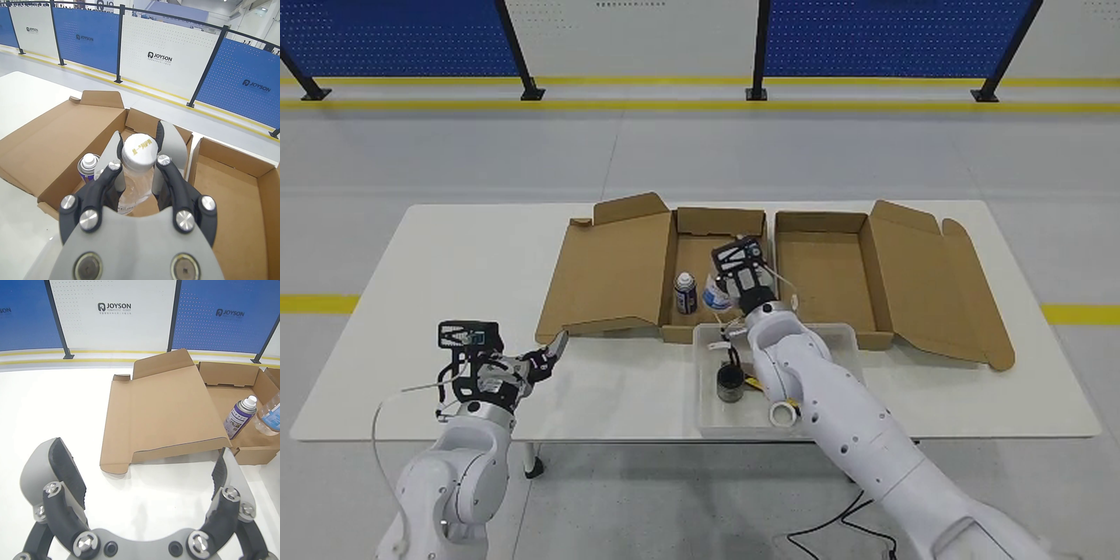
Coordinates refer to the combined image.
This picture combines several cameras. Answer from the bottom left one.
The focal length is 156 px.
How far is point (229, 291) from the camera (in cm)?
164.6
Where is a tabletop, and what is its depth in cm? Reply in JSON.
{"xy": [20, 408], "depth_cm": 42.2}
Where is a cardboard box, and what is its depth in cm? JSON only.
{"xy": [230, 372], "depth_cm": 48.2}
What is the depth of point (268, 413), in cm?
30.0
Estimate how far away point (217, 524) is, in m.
0.07
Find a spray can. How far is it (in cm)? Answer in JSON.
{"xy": [239, 418], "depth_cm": 32.8}
